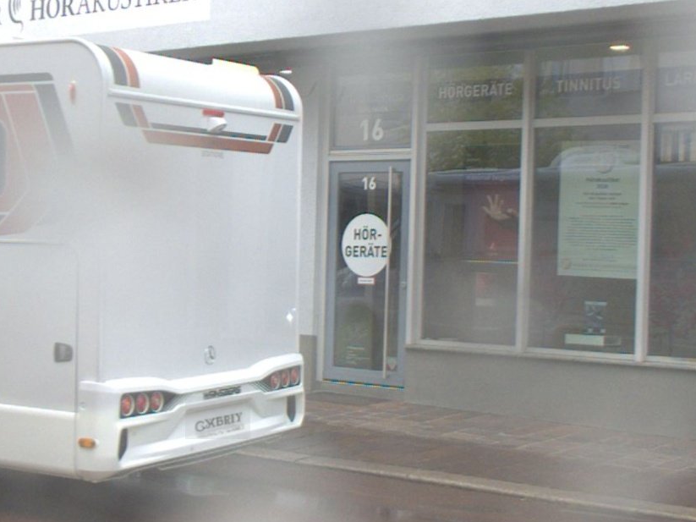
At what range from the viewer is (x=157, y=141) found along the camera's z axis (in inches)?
287

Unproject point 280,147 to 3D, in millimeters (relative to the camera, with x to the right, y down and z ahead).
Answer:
(-423, -667, 8435)

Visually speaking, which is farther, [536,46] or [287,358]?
[536,46]

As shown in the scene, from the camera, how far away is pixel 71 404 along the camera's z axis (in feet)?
24.4

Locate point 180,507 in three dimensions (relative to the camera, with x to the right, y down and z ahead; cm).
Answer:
(-99, 139, 804)

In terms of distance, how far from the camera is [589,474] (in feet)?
32.7

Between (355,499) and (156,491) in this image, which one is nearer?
(156,491)

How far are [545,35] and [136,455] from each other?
21.0ft

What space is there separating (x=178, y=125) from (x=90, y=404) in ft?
5.04

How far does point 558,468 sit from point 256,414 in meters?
2.94

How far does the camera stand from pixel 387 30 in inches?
493

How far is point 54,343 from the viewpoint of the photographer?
24.8 ft

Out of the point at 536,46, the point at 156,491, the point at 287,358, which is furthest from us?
the point at 536,46

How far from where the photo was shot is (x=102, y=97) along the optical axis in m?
7.24

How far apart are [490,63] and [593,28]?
2389 millimetres

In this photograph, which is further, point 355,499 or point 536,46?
point 536,46

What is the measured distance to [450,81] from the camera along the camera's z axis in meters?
14.5

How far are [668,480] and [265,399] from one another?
10.7 feet

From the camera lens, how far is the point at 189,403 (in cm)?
722

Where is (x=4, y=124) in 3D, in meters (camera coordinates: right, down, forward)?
(-1.97, -0.74, 7.71)

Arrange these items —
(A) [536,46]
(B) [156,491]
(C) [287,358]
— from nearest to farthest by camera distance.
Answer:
(B) [156,491] → (C) [287,358] → (A) [536,46]

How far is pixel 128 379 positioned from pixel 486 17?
18.8 feet

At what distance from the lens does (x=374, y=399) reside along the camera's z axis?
44.1 feet
